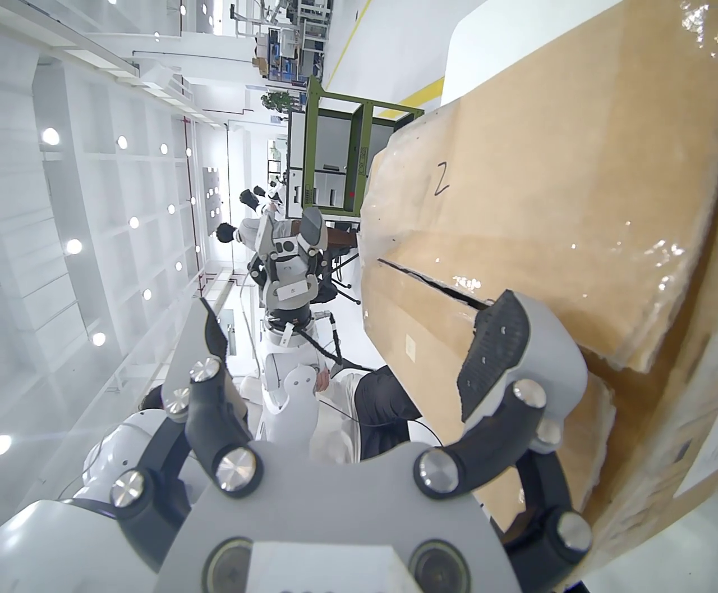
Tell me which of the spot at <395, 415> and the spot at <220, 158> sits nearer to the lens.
The spot at <395, 415>
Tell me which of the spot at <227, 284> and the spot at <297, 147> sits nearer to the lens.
The spot at <297, 147>
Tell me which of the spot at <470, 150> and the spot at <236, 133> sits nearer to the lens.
The spot at <470, 150>
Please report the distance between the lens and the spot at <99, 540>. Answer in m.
0.23 m
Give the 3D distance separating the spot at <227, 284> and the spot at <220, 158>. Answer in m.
2.97 m
